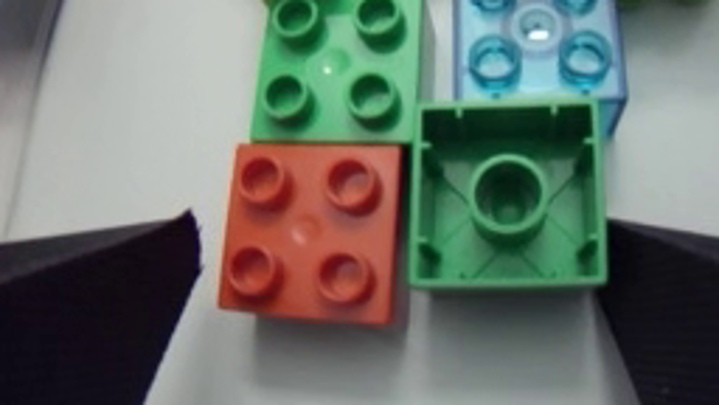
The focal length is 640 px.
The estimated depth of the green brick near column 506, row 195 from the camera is 10.7 centimetres.
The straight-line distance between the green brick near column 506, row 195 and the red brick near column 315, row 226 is 3.3 centimetres.
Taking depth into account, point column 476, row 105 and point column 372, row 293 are 3.5 centimetres apart.
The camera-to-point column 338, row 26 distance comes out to 11.8 centimetres.
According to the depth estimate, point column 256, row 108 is 11.8 centimetres from the camera.
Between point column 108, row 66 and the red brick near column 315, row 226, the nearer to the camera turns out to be the red brick near column 315, row 226.
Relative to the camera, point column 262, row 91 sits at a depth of 11.5 centimetres.
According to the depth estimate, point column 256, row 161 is 11.3 centimetres from the camera.
